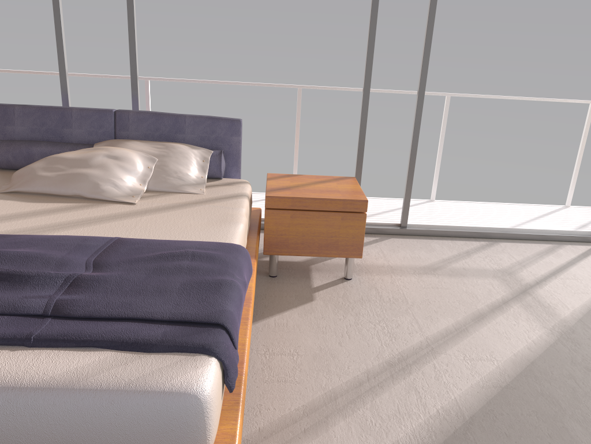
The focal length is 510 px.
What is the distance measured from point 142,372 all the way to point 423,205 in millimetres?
3756

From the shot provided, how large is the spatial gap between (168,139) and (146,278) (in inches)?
68.5

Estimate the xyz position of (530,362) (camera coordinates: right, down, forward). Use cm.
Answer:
(118, 70, 257)

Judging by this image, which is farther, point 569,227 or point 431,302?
point 569,227

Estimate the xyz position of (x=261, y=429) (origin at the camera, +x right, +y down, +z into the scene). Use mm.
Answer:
(-134, 820, 2029)

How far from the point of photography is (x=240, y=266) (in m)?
2.11

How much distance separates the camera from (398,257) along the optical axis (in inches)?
148

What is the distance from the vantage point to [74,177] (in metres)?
2.84

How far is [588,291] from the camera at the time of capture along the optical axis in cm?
339

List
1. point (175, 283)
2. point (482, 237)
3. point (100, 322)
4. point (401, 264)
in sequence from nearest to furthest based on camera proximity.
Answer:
1. point (100, 322)
2. point (175, 283)
3. point (401, 264)
4. point (482, 237)

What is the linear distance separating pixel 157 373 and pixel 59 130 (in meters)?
2.50

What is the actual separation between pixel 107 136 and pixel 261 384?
204 cm

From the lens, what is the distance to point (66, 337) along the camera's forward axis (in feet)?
4.98

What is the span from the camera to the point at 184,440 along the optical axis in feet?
4.62

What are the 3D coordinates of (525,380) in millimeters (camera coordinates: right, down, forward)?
(1091, 749, 2429)

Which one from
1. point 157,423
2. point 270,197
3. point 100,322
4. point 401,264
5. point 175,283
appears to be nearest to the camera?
point 157,423

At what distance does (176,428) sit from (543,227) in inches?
152

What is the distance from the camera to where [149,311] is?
1.67 meters

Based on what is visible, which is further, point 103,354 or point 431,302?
point 431,302

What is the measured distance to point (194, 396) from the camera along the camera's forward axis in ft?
4.54

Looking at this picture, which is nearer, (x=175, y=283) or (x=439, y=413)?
(x=175, y=283)

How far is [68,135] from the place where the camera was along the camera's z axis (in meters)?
3.39

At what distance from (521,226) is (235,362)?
11.3 feet
